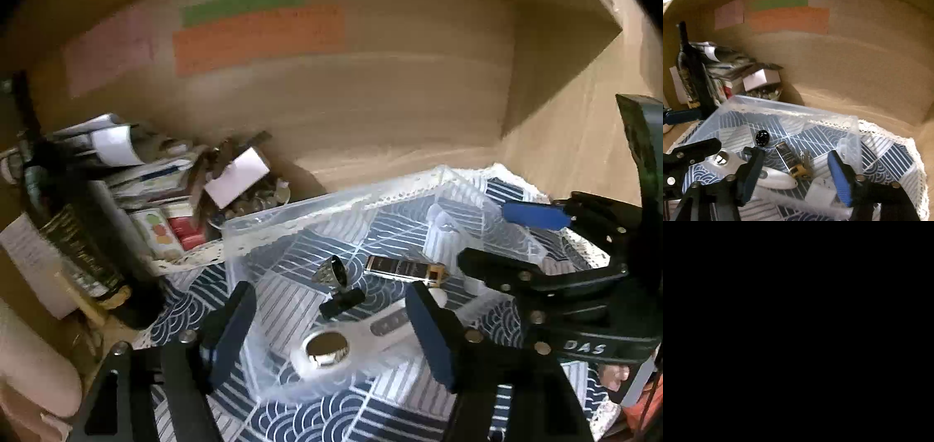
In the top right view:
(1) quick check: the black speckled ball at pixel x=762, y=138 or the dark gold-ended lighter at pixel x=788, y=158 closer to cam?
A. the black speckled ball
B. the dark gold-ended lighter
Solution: B.
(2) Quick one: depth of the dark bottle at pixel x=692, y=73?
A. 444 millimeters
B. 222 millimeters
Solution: B.
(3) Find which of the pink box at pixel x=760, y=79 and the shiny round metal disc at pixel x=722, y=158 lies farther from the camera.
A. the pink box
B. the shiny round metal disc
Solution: A.
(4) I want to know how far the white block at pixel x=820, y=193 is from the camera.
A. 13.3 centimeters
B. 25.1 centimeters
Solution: A.
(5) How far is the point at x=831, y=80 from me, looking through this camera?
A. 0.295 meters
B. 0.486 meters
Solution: A.
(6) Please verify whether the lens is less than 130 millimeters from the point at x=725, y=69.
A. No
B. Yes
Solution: A.
